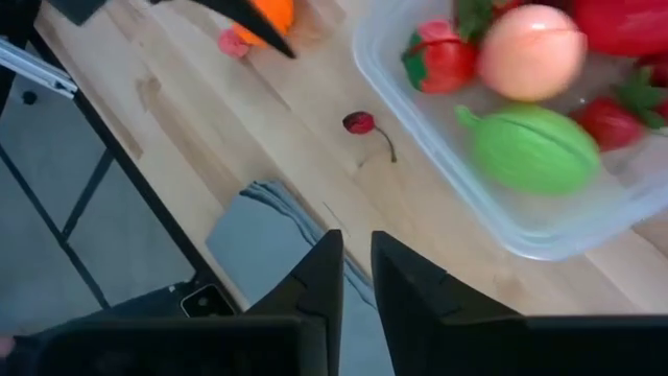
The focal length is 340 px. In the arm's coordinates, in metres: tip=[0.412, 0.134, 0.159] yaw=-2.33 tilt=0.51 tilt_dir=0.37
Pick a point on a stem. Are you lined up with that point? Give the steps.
Stem: pixel (392, 153)
Going straight down, the gripper lands at: (446, 183)
Error right in the picture ≈ -0.041 m
Error up in the picture ≈ 0.022 m
Picture right, in the arm's axes = (cos(yaw), sin(yaw)) = (cos(-2.33), sin(-2.33)) = (-0.688, -0.725)
Picture up, in the arm's axes = (-sin(yaw), cos(yaw)) = (0.725, -0.688)
Move = error right · picture right + error up · picture up = -0.041 · (-0.688, -0.725) + 0.022 · (0.725, -0.688) = (0.044, 0.015) m
New position = tip + move = (0.412, 0.134) + (0.044, 0.015) = (0.456, 0.149) m
Distance to move = √(0.044² + 0.015²) = 0.046 m
Lined up (within 0.02 m)? 0.046 ≥ 0.02, so no
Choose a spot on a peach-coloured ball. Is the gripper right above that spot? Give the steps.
Peach-coloured ball: pixel (534, 43)
Going straight down, the gripper lands at: (446, 183)
Error right in the picture ≈ 0.047 m
Error up in the picture ≈ 0.084 m
Picture right, in the arm's axes = (cos(yaw), sin(yaw)) = (cos(-2.33), sin(-2.33)) = (-0.688, -0.725)
Picture up, in the arm's axes = (-sin(yaw), cos(yaw)) = (0.725, -0.688)
Move = error right · picture right + error up · picture up = 0.047 · (-0.688, -0.725) + 0.084 · (0.725, -0.688) = (0.029, -0.092) m
New position = tip + move = (0.412, 0.134) + (0.029, -0.092) = (0.441, 0.042) m
Distance to move = √(0.029² + (-0.092)²) = 0.096 m
Lined up (within 0.02 m)? 0.096 ≥ 0.02, so no
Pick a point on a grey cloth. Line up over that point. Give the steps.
Grey cloth: pixel (265, 234)
Going straight down, the gripper lands at: (446, 183)
Error right in the picture ≈ -0.149 m
Error up in the picture ≈ -0.053 m
Picture right, in the arm's axes = (cos(yaw), sin(yaw)) = (cos(-2.33), sin(-2.33)) = (-0.688, -0.725)
Picture up, in the arm's axes = (-sin(yaw), cos(yaw)) = (0.725, -0.688)
Move = error right · picture right + error up · picture up = -0.149 · (-0.688, -0.725) + (-0.053) · (0.725, -0.688) = (0.064, 0.144) m
New position = tip + move = (0.412, 0.134) + (0.064, 0.144) = (0.476, 0.278) m
Distance to move = √(0.064² + 0.144²) = 0.158 m
Already lined up (within 0.02 m)? 0.158 ≥ 0.02, so no
